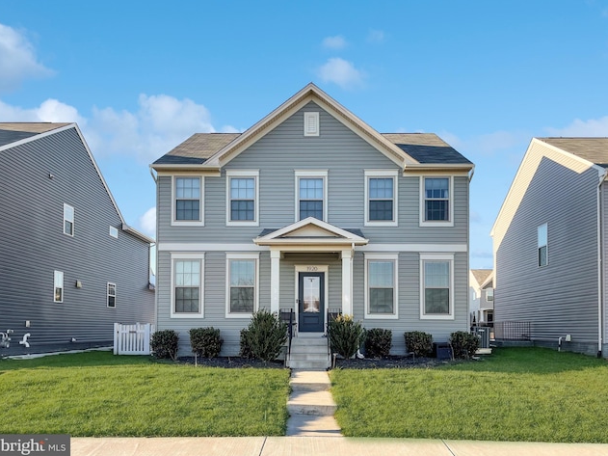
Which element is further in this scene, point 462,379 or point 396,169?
point 396,169

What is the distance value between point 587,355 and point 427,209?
20.3 feet

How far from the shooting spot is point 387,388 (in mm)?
12253

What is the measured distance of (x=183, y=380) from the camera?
42.2 feet

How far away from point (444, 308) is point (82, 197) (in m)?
14.0

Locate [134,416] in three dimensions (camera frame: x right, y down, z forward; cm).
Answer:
(-267, 297, 1033)

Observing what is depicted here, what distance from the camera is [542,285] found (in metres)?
23.3

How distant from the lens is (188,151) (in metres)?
20.3

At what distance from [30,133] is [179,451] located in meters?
15.5

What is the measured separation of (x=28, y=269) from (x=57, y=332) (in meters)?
2.86

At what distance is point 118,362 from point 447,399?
8.67 m

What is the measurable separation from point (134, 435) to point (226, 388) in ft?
8.84

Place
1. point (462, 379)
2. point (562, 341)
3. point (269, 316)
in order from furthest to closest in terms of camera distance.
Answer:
point (562, 341) → point (269, 316) → point (462, 379)

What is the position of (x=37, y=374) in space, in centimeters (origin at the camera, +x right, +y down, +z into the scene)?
(-539, 295, 1323)

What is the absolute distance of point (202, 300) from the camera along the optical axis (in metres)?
19.3

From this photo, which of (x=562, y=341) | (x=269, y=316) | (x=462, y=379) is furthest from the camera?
(x=562, y=341)

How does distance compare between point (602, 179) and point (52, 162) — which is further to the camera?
point (52, 162)

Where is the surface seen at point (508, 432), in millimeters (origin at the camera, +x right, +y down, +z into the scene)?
(3075, 3075, 9880)

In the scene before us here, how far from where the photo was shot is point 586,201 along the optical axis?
19537 mm

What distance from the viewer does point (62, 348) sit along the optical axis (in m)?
22.5

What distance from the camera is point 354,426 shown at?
10128 millimetres

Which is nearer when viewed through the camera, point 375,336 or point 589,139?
point 375,336

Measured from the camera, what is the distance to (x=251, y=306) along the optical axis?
1922 cm
